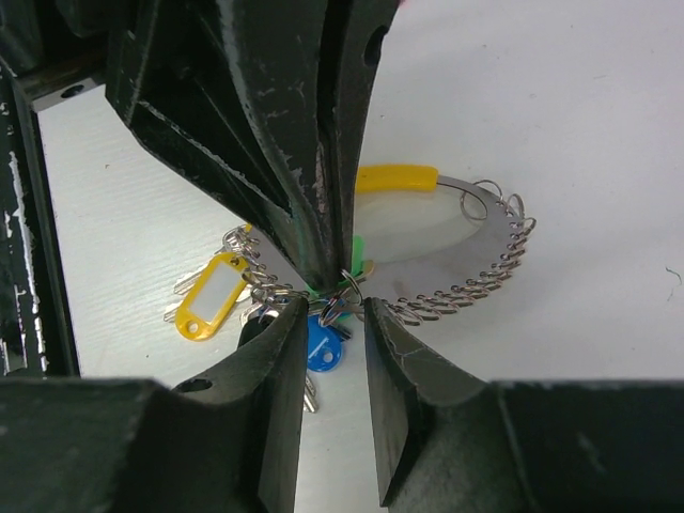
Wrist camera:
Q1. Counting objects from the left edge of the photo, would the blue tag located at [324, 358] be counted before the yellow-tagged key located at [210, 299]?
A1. no

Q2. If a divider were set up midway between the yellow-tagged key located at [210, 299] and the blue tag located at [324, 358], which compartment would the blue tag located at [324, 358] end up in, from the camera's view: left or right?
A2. right

